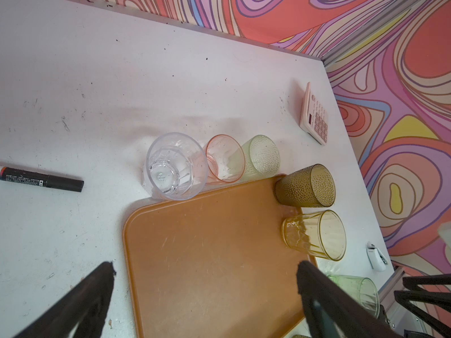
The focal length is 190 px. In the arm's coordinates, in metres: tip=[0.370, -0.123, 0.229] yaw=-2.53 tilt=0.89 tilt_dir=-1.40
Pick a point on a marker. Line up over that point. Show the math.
Marker: pixel (33, 180)
Going straight down, the gripper lands at: (135, 248)
Error right in the image ~ -0.127 m
Error up in the image ~ 0.076 m
Image right, in the arm's axes = (cos(yaw), sin(yaw)) = (cos(-2.53), sin(-2.53)) = (-0.819, -0.574)
Image up, in the arm's axes = (-sin(yaw), cos(yaw)) = (0.574, -0.819)
Move = error right * image right + error up * image up = -0.127 * (-0.819, -0.574) + 0.076 * (0.574, -0.819) = (0.148, 0.011) m
Goal = tip + move = (0.370, -0.123) + (0.148, 0.011) = (0.518, -0.112) m
Distance to move = sqrt(0.148**2 + 0.011**2) = 0.148 m
Lined up before moving (within 0.02 m)? 0.148 >= 0.02, so no
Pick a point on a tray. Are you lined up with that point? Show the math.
Tray: pixel (212, 263)
Going straight down, the gripper lands at: (135, 248)
Error right in the image ~ 0.127 m
Error up in the image ~ -0.028 m
Image right, in the arm's axes = (cos(yaw), sin(yaw)) = (cos(-2.53), sin(-2.53)) = (-0.819, -0.574)
Image up, in the arm's axes = (-sin(yaw), cos(yaw)) = (0.574, -0.819)
Move = error right * image right + error up * image up = 0.127 * (-0.819, -0.574) + (-0.028) * (0.574, -0.819) = (-0.120, -0.050) m
Goal = tip + move = (0.370, -0.123) + (-0.120, -0.050) = (0.250, -0.173) m
Distance to move = sqrt((-0.120)**2 + (-0.050)**2) = 0.130 m
Lined up (within 0.02 m)? 0.130 >= 0.02, so no
